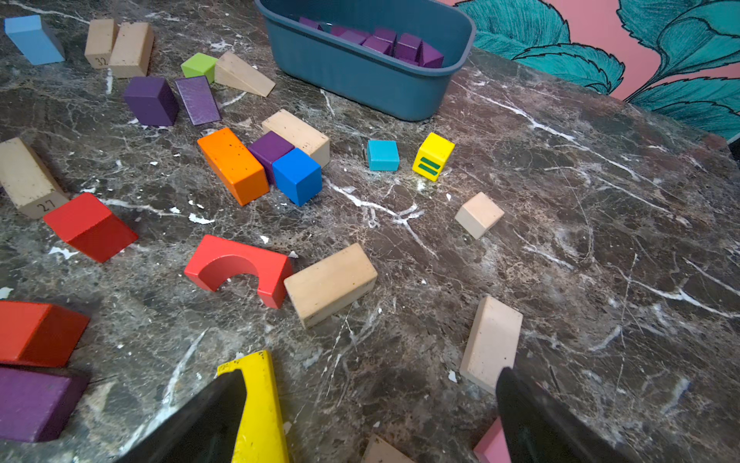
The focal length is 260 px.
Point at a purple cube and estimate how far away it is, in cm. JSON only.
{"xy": [150, 100], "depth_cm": 24.6}
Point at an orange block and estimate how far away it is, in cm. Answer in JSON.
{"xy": [235, 164], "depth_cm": 21.8}
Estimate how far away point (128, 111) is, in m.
0.272
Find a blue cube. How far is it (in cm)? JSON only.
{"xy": [296, 171], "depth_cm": 22.2}
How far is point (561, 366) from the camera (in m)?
0.199
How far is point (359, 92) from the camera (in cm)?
30.4
